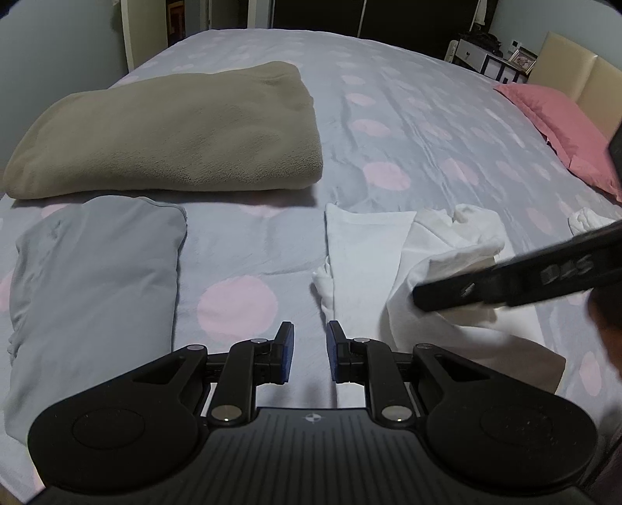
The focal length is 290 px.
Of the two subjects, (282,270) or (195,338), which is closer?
(195,338)

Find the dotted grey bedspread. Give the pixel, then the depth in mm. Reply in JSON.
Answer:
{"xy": [388, 115], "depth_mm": 533}

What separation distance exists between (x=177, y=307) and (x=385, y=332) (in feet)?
0.61

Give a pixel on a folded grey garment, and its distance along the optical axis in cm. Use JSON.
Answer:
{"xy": [89, 279], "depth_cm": 21.7}

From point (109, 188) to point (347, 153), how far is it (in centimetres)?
33.5

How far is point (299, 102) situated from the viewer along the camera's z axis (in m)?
0.36

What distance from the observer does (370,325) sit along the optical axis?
249mm

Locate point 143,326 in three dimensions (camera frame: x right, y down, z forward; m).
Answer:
(-0.140, 0.053, 0.206)

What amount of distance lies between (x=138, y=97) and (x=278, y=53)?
24.03 inches

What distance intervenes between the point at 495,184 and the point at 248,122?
0.44 meters

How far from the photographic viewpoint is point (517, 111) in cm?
87.8

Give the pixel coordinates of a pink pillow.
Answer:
[559,124]

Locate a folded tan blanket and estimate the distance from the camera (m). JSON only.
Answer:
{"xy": [175, 132], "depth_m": 0.285}

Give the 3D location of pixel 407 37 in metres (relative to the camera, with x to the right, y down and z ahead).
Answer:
(0.714, -1.727, 1.663)

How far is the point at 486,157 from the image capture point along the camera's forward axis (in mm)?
514

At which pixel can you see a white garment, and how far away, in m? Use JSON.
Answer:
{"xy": [365, 251], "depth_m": 0.298}

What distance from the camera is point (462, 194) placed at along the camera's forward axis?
408 millimetres

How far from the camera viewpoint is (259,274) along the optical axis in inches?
10.78

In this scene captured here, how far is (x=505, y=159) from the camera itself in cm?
54.0

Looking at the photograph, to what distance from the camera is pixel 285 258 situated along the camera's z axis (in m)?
0.29

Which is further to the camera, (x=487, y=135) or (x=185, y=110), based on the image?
(x=487, y=135)
